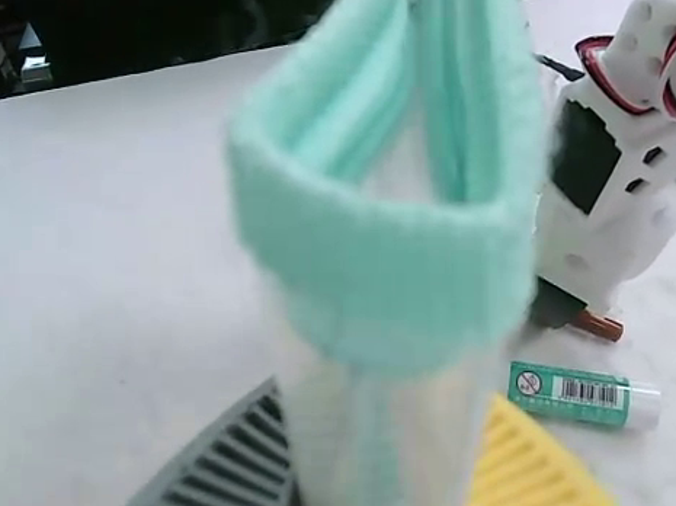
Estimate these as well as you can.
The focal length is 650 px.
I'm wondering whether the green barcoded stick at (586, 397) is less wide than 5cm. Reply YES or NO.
YES

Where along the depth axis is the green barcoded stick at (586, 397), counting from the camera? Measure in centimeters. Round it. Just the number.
26

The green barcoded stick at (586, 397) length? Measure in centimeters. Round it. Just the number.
6

